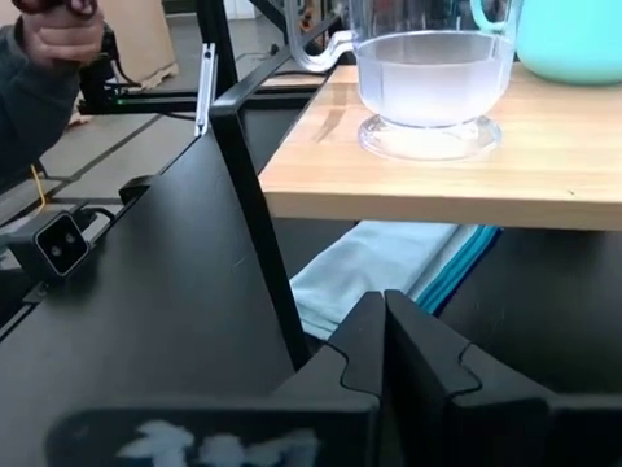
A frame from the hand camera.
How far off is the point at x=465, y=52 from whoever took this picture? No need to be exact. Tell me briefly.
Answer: Roughly 15 centimeters from the viewpoint.
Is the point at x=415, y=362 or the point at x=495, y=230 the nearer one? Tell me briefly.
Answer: The point at x=415, y=362, it seems.
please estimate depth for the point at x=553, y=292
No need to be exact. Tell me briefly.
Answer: The camera is 31 centimeters from the point at x=553, y=292.
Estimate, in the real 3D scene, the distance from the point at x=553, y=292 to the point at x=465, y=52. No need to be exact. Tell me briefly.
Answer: About 24 centimeters.
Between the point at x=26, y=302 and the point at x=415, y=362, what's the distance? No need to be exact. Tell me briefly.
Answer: It's about 39 centimeters.
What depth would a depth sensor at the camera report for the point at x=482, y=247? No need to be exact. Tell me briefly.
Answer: Maybe 36 centimeters.
